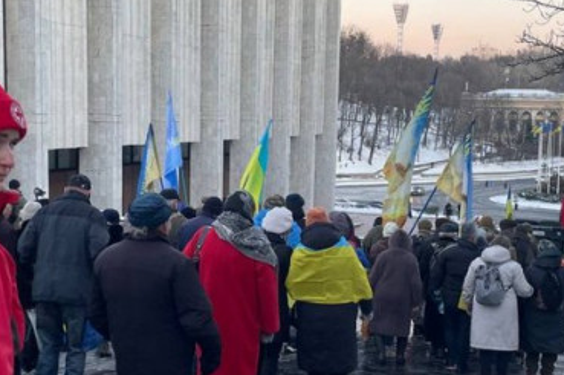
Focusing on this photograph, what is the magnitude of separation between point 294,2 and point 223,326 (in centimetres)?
3387

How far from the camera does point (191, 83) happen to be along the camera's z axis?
3176cm

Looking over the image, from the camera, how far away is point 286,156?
39.3m

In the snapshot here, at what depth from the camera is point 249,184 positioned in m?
14.3

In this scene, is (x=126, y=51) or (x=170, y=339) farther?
(x=126, y=51)

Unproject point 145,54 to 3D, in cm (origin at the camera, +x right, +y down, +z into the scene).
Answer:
(-399, -389, 2832)

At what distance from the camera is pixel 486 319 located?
10624 mm

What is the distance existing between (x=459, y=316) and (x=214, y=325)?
598 centimetres

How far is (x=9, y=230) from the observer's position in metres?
9.13

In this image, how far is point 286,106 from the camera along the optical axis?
1555 inches

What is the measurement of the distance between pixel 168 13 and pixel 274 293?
75.4ft

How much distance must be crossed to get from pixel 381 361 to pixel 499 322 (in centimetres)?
191

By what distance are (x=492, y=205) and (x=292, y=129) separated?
27.5 m

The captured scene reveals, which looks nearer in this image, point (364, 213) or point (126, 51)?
point (126, 51)

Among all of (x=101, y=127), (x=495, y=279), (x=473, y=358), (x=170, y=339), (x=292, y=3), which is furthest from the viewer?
(x=292, y=3)

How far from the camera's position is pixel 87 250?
26.9ft

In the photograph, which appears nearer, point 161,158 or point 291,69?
point 161,158

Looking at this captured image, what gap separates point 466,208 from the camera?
609 inches

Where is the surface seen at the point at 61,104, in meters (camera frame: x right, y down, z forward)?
(-5.63, -2.09, 24.62)

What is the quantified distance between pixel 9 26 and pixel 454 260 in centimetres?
1489

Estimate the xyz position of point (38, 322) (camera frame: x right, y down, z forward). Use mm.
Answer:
(-2145, 1191, 8351)

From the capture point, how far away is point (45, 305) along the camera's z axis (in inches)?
325

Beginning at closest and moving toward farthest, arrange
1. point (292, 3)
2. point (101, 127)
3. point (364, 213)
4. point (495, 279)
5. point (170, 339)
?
point (170, 339) < point (495, 279) < point (101, 127) < point (292, 3) < point (364, 213)
